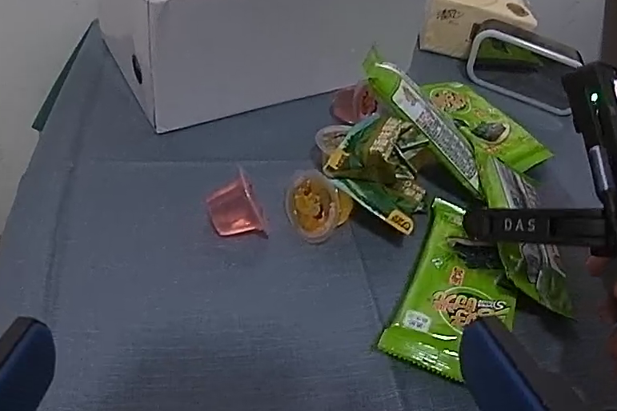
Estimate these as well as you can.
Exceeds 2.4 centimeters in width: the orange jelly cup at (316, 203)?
Yes.

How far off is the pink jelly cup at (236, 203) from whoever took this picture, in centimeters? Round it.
33

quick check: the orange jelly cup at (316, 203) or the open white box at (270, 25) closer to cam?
orange jelly cup

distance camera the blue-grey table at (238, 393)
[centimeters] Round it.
25

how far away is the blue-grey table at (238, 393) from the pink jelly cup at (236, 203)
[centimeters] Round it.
13

